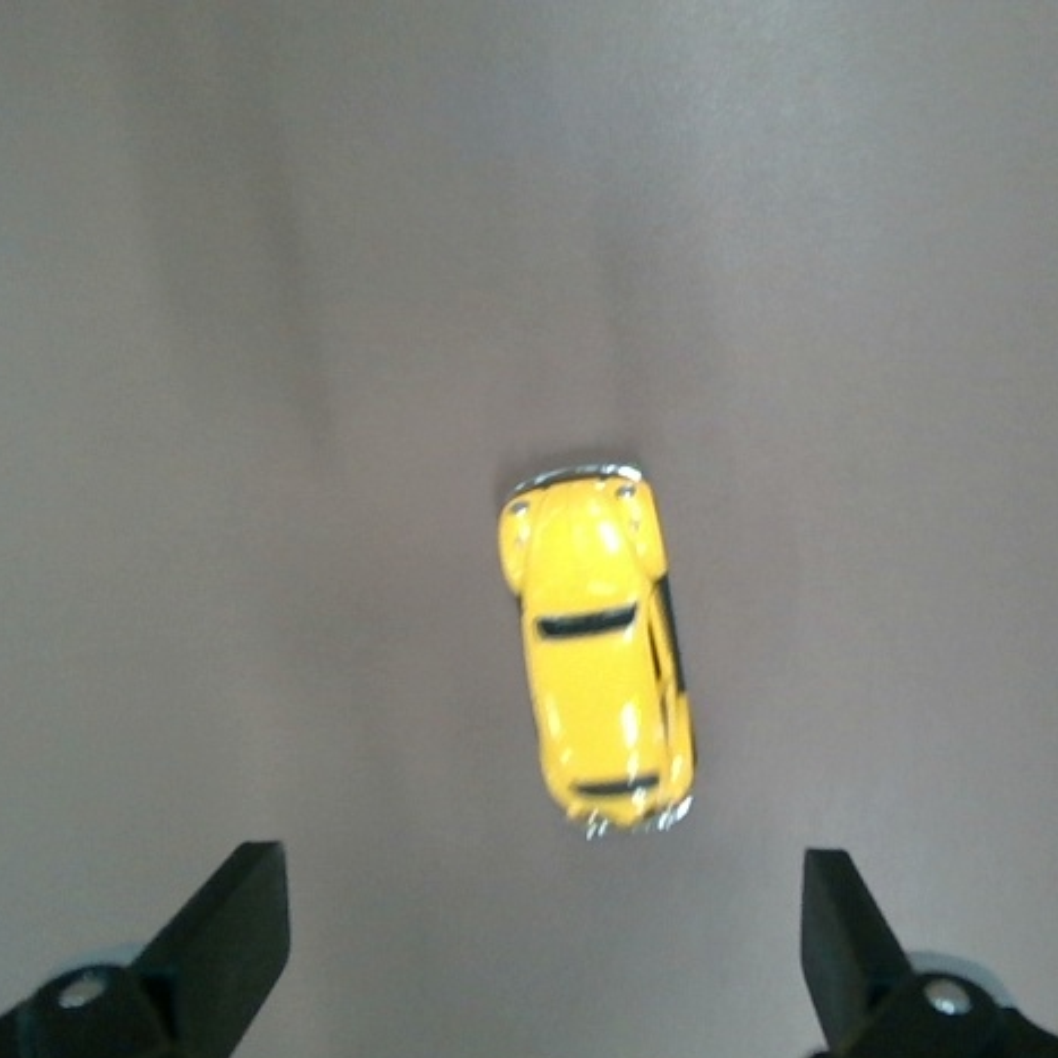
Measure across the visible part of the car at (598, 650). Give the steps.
Actual size ≈ 4.4 cm
Endpoints: (526, 663), (676, 638)
Size in the image = √((676 - 526)² + (663 - 638)²) = 152 px
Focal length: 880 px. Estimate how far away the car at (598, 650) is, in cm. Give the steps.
Distance = focal length × actual size / size in the image = 880 × 4.4 / 152 = 25.5 cm
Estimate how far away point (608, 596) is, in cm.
23.9
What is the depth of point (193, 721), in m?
0.280
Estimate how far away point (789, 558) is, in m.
0.265
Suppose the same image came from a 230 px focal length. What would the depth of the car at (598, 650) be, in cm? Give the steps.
Distance = focal length × actual size / size in the image = 230 × 4.4 / 152 = 6.7 cm
